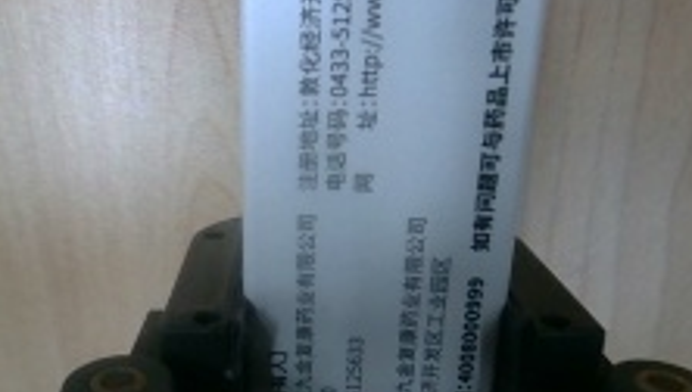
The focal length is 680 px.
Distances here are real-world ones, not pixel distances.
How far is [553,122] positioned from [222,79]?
3.05 inches

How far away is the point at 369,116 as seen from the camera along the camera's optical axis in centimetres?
6.9

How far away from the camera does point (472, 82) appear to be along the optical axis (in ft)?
0.23

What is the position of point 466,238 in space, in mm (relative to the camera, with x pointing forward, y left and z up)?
(73, -13, -5)

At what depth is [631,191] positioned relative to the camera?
0.17 m

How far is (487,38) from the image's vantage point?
6.7cm

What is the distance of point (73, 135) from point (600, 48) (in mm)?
124

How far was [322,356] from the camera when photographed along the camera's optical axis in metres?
0.08

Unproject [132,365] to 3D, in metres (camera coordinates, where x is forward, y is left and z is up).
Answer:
(0.071, 0.023, -0.018)

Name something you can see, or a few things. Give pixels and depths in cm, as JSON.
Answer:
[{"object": "white printed cardboard medicine box", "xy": [388, 185], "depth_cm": 7.1}]

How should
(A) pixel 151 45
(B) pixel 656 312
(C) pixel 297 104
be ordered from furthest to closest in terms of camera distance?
1. (B) pixel 656 312
2. (A) pixel 151 45
3. (C) pixel 297 104

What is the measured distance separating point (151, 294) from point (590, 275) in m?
0.11

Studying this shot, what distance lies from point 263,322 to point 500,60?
0.122ft

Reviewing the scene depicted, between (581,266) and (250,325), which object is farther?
(581,266)

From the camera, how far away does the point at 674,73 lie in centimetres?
16.2

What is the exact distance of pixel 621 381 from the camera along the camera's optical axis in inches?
2.89

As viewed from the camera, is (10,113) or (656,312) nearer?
(10,113)

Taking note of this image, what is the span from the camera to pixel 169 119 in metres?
0.16
